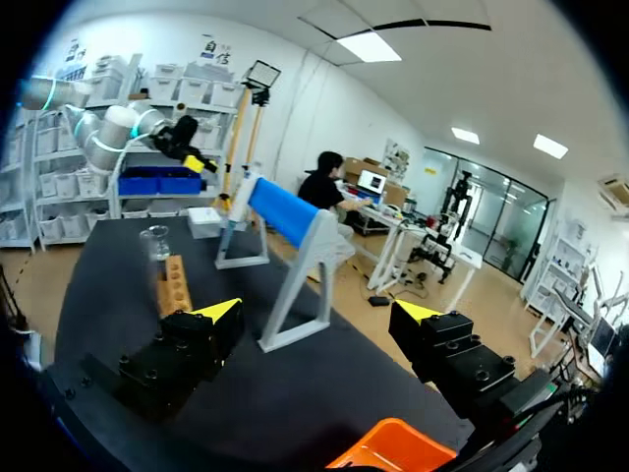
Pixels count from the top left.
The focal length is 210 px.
Query: Estimate how far the point at (351,127) lies from the point at (366,166) in the physical scene.
Result: The 3D distance between the point at (366,166) and the point at (351,127) comes to 0.74 metres.
Query: depth from camera for the point at (425,131)
Result: The depth of the point at (425,131) is 4.44 metres.
Query: What distance is the point at (351,127) from the camera at?
Result: In this image, the depth of the point at (351,127) is roughly 3.22 metres.
Query: Nearer to camera: the point at (456,187), or the point at (418,122)?
Result: For the point at (456,187) versus the point at (418,122), closer to the camera is the point at (456,187).
Query: From this vantage point, how far off is the point at (196,146)?
Result: The depth of the point at (196,146) is 1.53 metres.
Query: Give me the depth of the point at (366,166).
Result: The distance between the camera and the point at (366,166) comes out to 3.31 metres.
